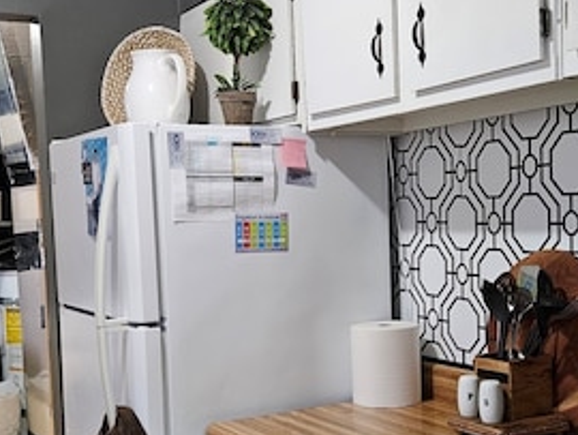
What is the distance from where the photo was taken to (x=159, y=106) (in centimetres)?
251

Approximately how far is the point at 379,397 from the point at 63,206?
1.08 meters

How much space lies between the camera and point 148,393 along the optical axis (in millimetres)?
2232

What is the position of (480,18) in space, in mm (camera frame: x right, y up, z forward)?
(365, 377, 1745)

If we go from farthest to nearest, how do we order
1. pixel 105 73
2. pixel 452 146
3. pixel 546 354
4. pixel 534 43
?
pixel 105 73 → pixel 452 146 → pixel 546 354 → pixel 534 43

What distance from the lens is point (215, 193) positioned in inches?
90.6

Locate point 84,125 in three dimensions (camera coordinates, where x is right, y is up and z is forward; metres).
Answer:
(-0.65, 0.29, 3.01)

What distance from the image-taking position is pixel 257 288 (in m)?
2.36

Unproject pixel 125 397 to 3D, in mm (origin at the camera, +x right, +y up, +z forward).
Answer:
(-415, -459, 2335)

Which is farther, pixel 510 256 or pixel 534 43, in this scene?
pixel 510 256

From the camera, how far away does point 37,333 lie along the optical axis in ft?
13.7

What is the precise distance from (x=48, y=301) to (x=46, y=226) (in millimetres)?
250

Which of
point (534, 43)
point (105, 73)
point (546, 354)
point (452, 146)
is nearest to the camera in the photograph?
point (534, 43)

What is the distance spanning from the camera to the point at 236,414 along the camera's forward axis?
232cm

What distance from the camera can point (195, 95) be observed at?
292 centimetres

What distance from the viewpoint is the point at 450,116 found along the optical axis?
2.21m

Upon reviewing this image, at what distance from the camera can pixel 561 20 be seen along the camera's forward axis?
1.58 metres

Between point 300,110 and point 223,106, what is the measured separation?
0.24 metres

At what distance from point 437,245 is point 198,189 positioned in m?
0.65

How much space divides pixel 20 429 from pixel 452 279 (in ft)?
9.22

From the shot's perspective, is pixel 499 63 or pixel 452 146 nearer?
pixel 499 63

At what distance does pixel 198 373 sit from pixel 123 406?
0.22 m
